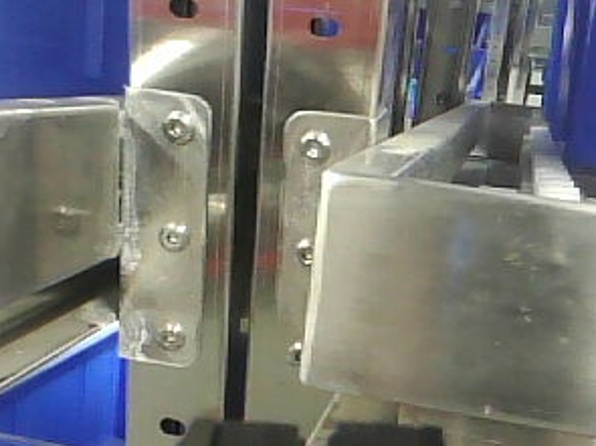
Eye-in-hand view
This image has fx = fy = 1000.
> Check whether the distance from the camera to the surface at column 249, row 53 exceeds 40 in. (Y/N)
N
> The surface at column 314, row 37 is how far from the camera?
40.0 cm
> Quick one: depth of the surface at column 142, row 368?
45.5 cm
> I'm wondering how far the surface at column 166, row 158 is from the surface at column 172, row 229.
3.1 cm
